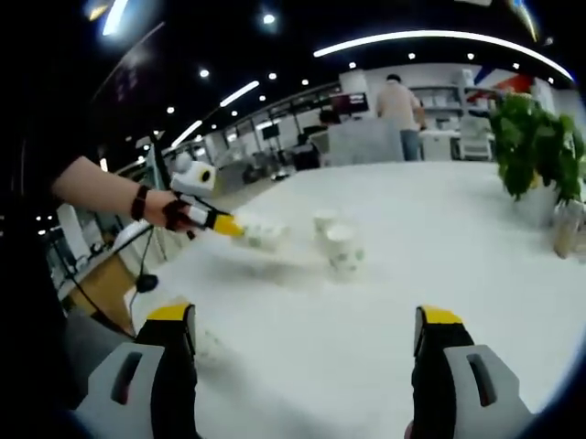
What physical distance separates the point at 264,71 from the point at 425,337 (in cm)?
496.9

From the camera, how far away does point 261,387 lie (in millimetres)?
167

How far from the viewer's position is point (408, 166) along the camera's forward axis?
0.821 m

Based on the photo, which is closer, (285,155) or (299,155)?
(299,155)

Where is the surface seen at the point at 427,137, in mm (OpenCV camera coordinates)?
(1684, -1157, 2051)

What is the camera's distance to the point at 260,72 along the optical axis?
11.216 feet

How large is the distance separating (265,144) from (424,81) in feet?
15.186

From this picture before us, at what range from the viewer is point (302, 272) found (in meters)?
0.359

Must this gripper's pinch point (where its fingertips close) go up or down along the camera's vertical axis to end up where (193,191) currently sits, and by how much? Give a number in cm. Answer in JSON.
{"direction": "up", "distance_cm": 11.3}

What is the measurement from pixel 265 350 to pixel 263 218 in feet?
0.658

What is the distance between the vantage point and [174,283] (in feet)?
1.373

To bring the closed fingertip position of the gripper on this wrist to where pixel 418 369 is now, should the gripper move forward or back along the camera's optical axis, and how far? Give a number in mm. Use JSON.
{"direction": "back", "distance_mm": 70}

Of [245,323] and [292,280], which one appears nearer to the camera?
[245,323]

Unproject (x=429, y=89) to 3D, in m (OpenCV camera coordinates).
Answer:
(2.980, -3.141, 2.989)

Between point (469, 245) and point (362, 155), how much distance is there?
90.1 centimetres

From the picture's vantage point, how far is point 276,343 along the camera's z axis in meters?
0.228

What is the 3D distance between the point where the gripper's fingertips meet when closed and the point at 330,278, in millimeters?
204

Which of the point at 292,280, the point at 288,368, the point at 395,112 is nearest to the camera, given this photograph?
the point at 288,368

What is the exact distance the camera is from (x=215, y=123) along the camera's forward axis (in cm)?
494.2

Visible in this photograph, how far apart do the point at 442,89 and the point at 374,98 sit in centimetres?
183.3

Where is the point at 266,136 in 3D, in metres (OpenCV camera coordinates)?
(-0.907, -2.198, 4.547)

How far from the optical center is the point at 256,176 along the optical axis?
5.156m

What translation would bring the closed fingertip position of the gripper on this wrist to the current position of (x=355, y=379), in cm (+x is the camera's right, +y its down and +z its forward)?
(4.7, 11.7, 2.9)

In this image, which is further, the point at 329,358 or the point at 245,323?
the point at 245,323

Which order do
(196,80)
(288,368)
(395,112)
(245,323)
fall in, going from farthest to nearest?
(196,80)
(395,112)
(245,323)
(288,368)

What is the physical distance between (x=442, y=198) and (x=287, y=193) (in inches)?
25.31

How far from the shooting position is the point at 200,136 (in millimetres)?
4962
